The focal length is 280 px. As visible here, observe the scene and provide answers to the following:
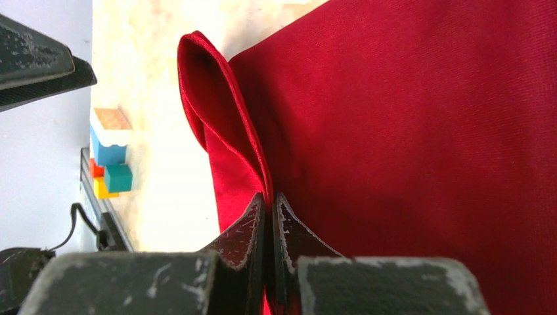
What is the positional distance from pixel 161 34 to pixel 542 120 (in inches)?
10.90

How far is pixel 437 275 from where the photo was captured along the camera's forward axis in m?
0.032

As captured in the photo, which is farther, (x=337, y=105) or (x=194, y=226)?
(x=194, y=226)

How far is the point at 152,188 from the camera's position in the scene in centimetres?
30.2

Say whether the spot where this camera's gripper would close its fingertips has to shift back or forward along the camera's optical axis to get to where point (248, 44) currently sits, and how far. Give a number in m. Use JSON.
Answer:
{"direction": "forward", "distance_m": 0.019}

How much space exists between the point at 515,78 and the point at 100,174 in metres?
0.452

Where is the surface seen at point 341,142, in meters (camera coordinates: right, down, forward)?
(0.027, -0.007, 0.120)

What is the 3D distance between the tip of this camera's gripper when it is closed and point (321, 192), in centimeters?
3.1

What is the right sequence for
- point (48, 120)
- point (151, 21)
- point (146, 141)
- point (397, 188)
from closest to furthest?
point (397, 188) → point (151, 21) → point (146, 141) → point (48, 120)

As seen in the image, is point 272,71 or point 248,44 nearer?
point 272,71

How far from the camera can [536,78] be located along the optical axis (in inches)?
3.00

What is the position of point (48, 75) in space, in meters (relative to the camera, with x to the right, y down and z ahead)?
(-0.104, -0.038, 0.127)

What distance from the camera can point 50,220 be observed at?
59.9 cm

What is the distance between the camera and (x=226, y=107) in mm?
157

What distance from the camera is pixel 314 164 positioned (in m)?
0.131

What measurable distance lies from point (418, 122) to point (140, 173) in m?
0.311

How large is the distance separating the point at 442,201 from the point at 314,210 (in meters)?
0.055

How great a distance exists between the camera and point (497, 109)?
3.25 inches

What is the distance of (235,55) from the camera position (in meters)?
0.170

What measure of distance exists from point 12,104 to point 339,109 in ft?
0.555

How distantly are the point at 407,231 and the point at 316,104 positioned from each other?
0.212 ft

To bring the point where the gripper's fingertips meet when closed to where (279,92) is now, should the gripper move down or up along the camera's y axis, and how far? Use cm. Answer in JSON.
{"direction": "up", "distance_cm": 5.4}

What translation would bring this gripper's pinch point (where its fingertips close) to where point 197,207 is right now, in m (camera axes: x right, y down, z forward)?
(-0.062, 0.018, 0.079)

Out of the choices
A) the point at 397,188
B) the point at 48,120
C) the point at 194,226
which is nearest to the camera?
the point at 397,188

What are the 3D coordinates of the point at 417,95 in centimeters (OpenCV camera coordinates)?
(4.8, -2.2, 9.8)

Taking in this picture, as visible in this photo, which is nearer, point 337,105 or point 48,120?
point 337,105

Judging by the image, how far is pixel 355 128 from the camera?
116 mm
